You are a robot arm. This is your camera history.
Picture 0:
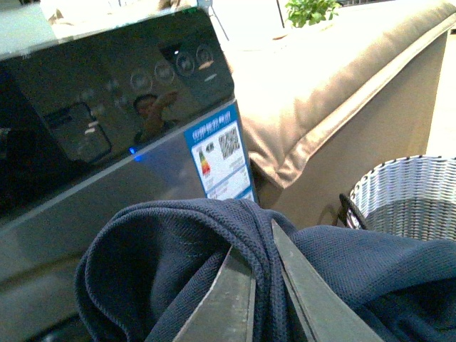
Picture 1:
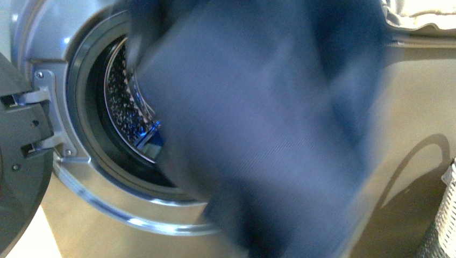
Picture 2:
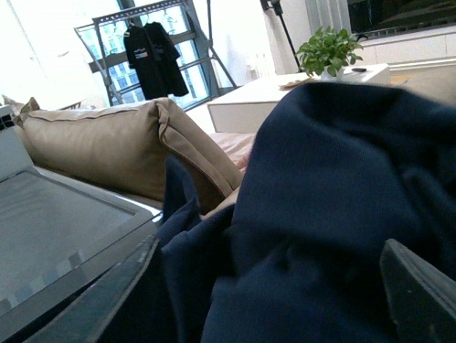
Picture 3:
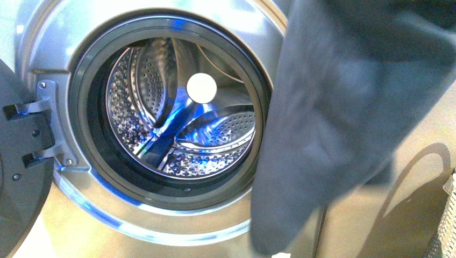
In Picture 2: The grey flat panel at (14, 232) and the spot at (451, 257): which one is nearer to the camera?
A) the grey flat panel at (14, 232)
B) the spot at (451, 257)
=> B
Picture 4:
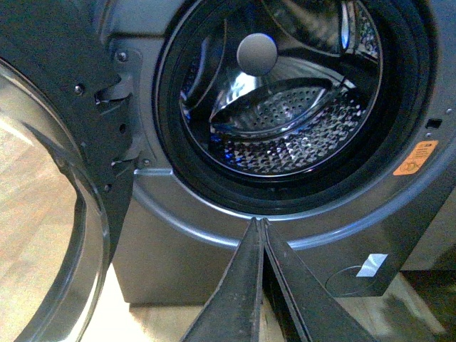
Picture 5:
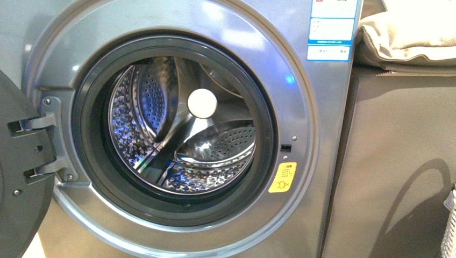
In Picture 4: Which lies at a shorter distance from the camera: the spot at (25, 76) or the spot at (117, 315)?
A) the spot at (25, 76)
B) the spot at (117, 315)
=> A
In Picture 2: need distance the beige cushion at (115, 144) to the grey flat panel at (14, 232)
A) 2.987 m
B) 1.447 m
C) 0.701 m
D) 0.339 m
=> D
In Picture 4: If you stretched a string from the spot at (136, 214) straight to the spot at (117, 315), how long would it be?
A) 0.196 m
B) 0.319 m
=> B
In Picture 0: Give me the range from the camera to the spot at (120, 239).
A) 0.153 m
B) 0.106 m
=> B
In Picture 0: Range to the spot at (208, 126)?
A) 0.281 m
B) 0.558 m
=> A
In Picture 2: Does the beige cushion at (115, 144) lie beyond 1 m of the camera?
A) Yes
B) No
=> B
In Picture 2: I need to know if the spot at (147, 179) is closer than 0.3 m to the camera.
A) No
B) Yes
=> A
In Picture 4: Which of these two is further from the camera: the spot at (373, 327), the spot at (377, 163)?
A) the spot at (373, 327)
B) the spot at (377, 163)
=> A
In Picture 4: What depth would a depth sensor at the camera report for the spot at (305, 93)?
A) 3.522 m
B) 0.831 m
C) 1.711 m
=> B
